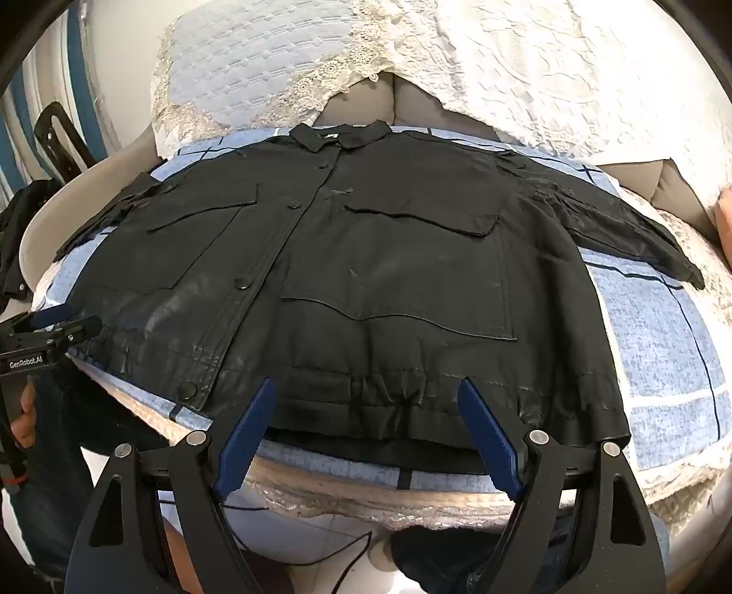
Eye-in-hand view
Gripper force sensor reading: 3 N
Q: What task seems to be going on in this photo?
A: Laying out or folding clothing
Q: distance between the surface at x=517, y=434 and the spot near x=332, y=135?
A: Roughly 21.8 inches
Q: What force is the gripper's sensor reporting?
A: 3 N
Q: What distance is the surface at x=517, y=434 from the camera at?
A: Roughly 2.8 inches
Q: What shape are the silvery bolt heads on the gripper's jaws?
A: Round
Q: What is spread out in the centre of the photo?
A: A black button-up jacket or shirt
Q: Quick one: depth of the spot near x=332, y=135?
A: Roughly 18.5 inches
